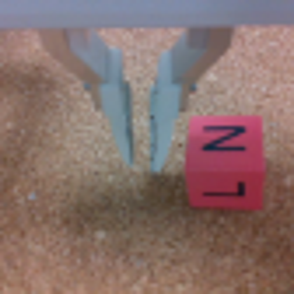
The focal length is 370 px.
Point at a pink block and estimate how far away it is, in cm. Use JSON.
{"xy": [225, 166], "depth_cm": 16.5}
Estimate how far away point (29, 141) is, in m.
0.24
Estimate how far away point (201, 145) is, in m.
0.17
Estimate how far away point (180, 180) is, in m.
0.20
